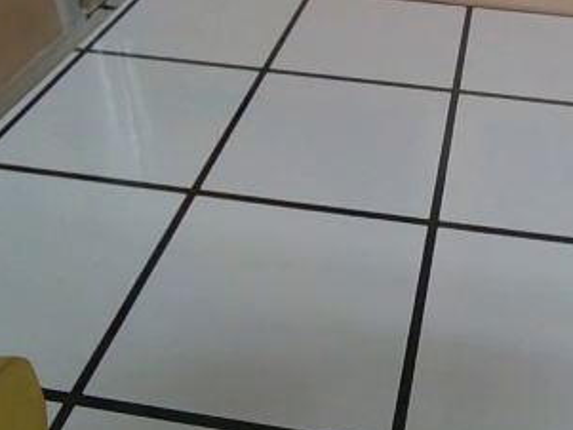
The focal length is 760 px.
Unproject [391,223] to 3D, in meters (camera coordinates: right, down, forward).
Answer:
(0.042, 0.003, 0.300)

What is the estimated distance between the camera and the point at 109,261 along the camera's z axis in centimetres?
29.5

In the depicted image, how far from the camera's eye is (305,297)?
0.899 ft

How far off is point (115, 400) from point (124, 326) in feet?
0.098

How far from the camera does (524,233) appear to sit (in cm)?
29.0

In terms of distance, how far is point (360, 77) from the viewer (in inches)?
15.17

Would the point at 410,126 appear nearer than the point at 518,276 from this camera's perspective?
No

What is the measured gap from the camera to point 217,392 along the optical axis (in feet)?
0.810

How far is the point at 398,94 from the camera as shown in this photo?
0.371 metres

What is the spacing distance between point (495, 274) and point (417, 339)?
0.139 ft

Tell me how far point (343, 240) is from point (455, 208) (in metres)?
0.049

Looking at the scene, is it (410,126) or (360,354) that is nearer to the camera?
(360,354)

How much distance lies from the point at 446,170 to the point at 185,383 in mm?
142

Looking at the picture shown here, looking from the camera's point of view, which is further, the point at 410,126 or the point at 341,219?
the point at 410,126

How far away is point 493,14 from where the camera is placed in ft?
1.415

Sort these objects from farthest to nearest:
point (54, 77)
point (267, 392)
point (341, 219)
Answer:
1. point (54, 77)
2. point (341, 219)
3. point (267, 392)

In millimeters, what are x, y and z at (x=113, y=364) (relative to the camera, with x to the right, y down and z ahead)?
(-54, 47, 259)

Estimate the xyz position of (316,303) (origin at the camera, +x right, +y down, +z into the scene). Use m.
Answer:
(0.011, 0.031, 0.271)

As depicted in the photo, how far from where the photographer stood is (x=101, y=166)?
1.112ft

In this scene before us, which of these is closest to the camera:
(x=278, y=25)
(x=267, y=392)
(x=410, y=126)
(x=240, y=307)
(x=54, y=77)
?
(x=267, y=392)

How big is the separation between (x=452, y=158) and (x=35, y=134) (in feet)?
0.622

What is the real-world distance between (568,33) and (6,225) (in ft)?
1.006

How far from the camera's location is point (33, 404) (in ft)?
0.335
